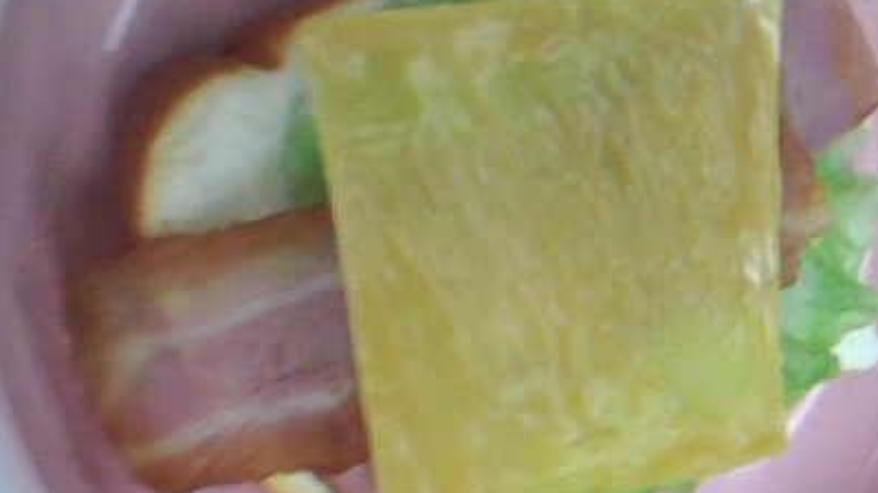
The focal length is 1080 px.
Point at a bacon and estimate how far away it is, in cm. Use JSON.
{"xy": [212, 342], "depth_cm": 17.5}
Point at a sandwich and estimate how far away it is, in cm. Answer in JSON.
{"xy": [502, 229], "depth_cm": 16.9}
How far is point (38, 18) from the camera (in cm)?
16.2
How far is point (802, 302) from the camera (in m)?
0.209
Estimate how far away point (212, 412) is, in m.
0.179
